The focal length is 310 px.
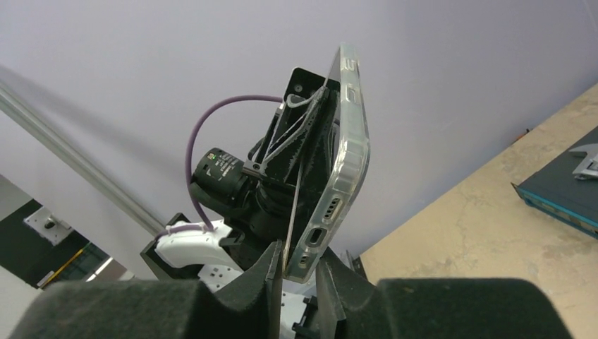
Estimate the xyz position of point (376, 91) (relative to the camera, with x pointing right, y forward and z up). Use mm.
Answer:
(156, 670, 180)

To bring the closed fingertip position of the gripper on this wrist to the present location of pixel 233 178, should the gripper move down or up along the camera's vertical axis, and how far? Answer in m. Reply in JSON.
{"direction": "up", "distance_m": 0.022}

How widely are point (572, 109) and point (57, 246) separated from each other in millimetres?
1493

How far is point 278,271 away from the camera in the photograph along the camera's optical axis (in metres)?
0.10

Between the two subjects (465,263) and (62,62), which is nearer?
(465,263)

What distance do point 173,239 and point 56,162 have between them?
673 mm

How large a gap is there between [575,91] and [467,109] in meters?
0.24

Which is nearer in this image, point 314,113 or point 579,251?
point 314,113

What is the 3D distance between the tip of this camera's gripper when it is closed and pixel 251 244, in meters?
0.21

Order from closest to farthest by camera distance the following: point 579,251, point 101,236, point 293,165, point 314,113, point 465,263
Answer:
1. point 314,113
2. point 293,165
3. point 579,251
4. point 465,263
5. point 101,236

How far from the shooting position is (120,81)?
0.65 meters

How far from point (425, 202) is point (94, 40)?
82.1 cm

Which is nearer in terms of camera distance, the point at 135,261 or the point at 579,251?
the point at 579,251

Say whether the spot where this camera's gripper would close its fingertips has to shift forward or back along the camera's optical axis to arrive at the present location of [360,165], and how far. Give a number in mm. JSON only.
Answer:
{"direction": "back", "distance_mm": 49}

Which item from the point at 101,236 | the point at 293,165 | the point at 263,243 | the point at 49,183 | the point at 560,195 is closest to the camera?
the point at 293,165

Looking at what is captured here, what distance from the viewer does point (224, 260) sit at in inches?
16.16

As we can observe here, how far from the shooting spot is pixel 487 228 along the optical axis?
575mm

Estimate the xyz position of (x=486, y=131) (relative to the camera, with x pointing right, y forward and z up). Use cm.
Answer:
(42.3, 70.9, 9.8)

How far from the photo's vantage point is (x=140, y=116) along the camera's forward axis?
0.67 m

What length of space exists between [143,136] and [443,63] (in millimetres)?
683

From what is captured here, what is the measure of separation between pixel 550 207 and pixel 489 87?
0.31 m

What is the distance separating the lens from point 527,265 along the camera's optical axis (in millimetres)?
473

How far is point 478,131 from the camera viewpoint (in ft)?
2.32

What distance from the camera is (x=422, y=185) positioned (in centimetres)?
75.2

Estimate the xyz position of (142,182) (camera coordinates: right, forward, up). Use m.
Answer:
(-0.390, 0.730, -0.021)

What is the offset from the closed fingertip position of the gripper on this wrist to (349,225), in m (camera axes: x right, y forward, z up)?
(0.117, 0.641, -0.107)

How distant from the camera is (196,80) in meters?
0.65
